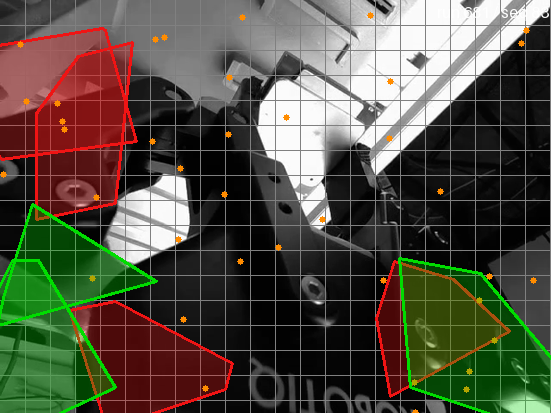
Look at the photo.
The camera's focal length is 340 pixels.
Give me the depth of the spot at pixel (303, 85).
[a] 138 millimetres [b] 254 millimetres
[a] 138 millimetres
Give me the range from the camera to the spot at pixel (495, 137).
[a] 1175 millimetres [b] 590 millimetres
[a] 1175 millimetres
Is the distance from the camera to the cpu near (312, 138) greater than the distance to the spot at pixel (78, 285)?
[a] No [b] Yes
[b] Yes
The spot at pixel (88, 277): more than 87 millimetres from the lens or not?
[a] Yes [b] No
[b] No
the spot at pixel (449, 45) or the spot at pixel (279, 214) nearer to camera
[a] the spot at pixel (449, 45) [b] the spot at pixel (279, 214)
[b] the spot at pixel (279, 214)
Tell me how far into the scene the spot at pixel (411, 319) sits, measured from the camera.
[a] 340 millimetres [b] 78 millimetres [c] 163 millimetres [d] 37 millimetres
[b] 78 millimetres
